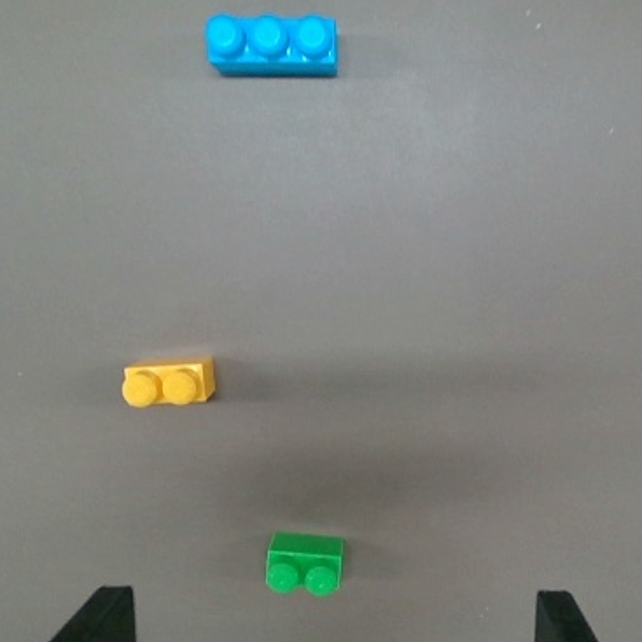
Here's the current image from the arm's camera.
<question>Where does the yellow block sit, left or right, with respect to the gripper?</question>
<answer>left</answer>
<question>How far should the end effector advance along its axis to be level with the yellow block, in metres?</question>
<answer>0.364 m</answer>
